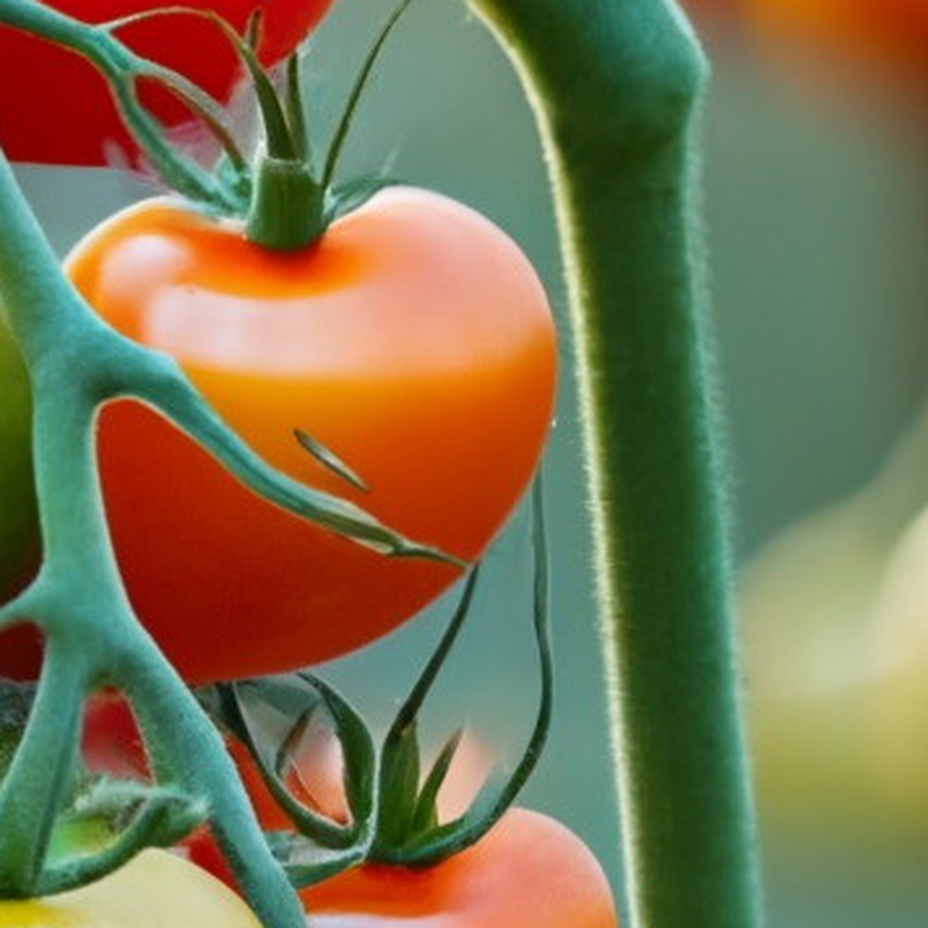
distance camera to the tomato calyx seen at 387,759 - 49.7 centimetres
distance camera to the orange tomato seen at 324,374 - 46.6 centimetres
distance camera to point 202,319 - 46.7 centimetres
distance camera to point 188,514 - 46.6 centimetres
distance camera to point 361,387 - 46.8 centimetres
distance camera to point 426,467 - 47.5 centimetres
